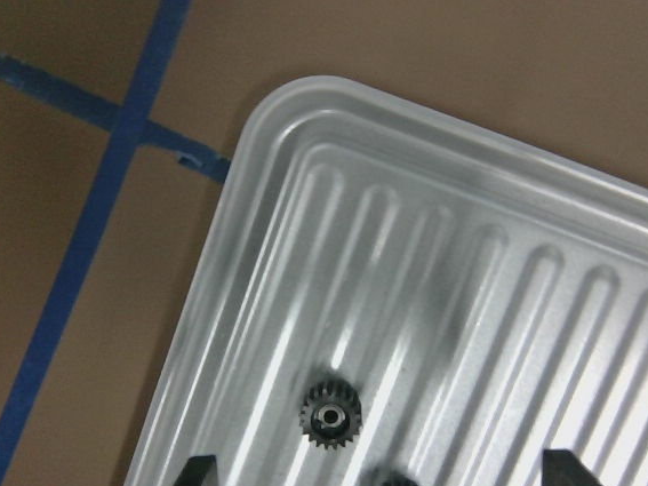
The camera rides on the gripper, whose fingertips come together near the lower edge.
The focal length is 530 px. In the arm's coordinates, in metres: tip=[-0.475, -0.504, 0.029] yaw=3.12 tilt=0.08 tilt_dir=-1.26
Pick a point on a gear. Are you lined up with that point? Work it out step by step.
Gear: pixel (330, 419)
Where the gripper would land: (373, 434)
Error right in the image ≈ -0.015 m
Error up in the image ≈ 0.009 m
Image right, in the arm's axes = (cos(yaw), sin(yaw)) = (cos(3.12), sin(3.12)) = (-1.000, 0.022)
Image up, in the arm's axes = (-sin(yaw), cos(yaw)) = (-0.022, -1.000)
Move = error right × image right + error up × image up = -0.015 × (-1.000, 0.022) + 0.009 × (-0.022, -1.000) = (0.015, -0.009) m
Goal = tip + move = (-0.475, -0.504) + (0.015, -0.009) = (-0.460, -0.513) m
Distance to move = √(0.015² + (-0.009)²) = 0.017 m
Lined up (within 0.02 m)? 0.017 < 0.02, so yes
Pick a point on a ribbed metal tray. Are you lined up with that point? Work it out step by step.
Ribbed metal tray: pixel (501, 293)
Where the gripper would land: (373, 434)
Error right in the image ≈ 0.045 m
Error up in the image ≈ 0.050 m
Image right, in the arm's axes = (cos(yaw), sin(yaw)) = (cos(3.12), sin(3.12)) = (-1.000, 0.022)
Image up, in the arm's axes = (-sin(yaw), cos(yaw)) = (-0.022, -1.000)
Move = error right × image right + error up × image up = 0.045 × (-1.000, 0.022) + 0.050 × (-0.022, -1.000) = (-0.046, -0.049) m
Goal = tip + move = (-0.475, -0.504) + (-0.046, -0.049) = (-0.521, -0.553) m
Distance to move = √((-0.046)² + (-0.049)²) = 0.067 m
Lined up (within 0.02 m)? 0.067 ≥ 0.02, so no
